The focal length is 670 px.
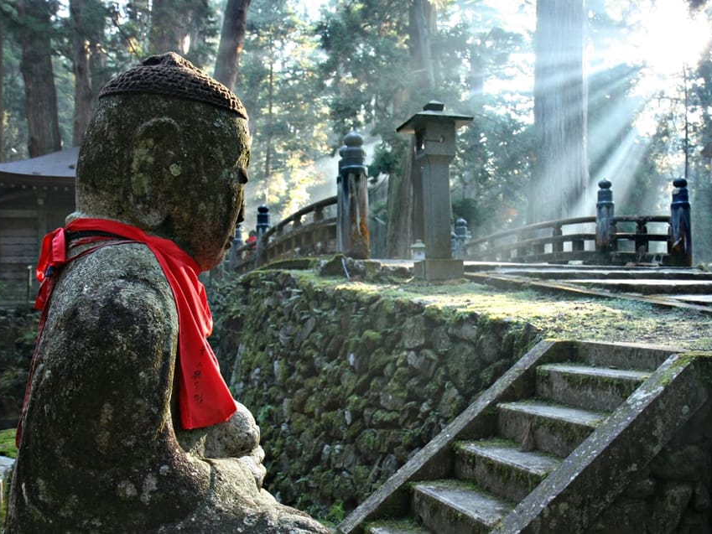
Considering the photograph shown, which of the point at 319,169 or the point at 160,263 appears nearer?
the point at 160,263

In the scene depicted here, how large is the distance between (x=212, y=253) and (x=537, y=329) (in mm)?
2685

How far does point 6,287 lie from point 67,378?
1874 cm

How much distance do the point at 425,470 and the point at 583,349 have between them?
1.23 m

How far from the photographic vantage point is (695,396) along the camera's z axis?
301 centimetres

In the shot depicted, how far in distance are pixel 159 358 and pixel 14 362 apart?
590 inches

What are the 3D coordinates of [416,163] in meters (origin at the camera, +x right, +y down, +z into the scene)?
(0.71, -1.21, 7.79)

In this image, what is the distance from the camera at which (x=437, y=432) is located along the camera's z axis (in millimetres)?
4901

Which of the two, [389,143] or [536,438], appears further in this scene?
[389,143]

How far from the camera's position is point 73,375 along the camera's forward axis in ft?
6.40

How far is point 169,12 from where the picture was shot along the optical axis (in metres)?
17.6

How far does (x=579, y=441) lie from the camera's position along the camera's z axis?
10.9 feet

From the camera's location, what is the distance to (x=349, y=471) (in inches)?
230

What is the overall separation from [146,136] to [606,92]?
2635 centimetres

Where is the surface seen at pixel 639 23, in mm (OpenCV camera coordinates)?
(13173, -11312, 30221)

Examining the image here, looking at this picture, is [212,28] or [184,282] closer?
[184,282]

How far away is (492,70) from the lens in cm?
3067

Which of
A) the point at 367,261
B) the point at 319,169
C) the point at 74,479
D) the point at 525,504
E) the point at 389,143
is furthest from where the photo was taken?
the point at 319,169

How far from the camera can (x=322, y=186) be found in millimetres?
47378

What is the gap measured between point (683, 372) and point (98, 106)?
9.00 feet

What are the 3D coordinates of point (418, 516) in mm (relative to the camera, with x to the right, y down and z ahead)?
(356, 1408, 3743)

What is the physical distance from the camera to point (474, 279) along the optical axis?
25.1 feet

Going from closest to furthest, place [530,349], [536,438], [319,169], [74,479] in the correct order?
[74,479]
[536,438]
[530,349]
[319,169]
